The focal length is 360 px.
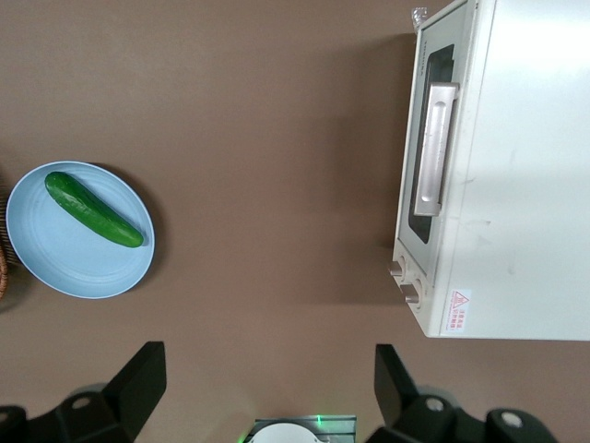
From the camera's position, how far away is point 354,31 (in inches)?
19.47

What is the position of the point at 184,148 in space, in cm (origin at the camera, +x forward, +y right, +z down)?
(53.7, -17.3, -11.2)

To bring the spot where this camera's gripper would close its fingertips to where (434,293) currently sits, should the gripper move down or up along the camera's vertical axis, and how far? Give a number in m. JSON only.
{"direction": "down", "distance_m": 0.025}

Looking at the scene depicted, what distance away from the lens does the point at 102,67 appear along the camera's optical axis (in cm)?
50.1

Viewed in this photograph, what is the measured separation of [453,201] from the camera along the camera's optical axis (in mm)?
355

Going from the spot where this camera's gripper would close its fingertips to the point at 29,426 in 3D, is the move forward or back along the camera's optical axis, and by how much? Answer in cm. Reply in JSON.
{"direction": "back", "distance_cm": 6.2}

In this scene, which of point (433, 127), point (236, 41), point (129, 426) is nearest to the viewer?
point (129, 426)

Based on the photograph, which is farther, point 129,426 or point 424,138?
point 424,138

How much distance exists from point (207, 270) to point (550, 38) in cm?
53.2

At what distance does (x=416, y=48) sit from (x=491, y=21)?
7.44 inches

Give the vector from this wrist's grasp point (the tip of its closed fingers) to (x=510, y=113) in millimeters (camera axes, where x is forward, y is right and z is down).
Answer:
(173, 206, -155)

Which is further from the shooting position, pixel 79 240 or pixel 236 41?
pixel 79 240

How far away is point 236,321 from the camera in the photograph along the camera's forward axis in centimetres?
62.7

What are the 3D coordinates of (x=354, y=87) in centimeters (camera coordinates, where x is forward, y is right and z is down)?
(51.6, 8.0, -19.6)

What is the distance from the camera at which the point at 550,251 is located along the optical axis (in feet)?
1.214

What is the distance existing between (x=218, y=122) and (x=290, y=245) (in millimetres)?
222

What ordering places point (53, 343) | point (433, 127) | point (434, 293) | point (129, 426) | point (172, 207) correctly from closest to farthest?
point (129, 426) → point (433, 127) → point (434, 293) → point (172, 207) → point (53, 343)

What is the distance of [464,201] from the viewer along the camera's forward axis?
0.354 meters

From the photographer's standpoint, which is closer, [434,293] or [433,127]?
[433,127]

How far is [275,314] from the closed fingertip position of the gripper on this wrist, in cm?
48.3

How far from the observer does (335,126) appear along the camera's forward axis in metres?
0.532

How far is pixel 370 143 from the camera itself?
540mm

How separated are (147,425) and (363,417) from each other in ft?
1.393

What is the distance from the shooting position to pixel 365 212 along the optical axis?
0.572m

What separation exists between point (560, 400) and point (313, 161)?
0.672m

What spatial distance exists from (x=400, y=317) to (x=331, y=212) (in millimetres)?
234

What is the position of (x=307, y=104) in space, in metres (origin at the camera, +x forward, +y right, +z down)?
(0.522, 0.012, -0.172)
